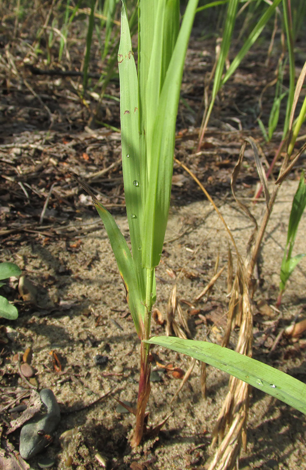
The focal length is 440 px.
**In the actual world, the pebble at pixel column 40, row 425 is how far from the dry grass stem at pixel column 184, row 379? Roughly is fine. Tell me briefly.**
Roughly 0.07 m.

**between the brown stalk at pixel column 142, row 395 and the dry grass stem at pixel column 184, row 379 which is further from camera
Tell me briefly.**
It's the dry grass stem.

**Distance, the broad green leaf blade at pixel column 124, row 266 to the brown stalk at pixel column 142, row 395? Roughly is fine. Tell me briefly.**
About 0.05 m apart.

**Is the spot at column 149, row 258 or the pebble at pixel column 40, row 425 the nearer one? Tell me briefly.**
It looks like the spot at column 149, row 258 is nearer.

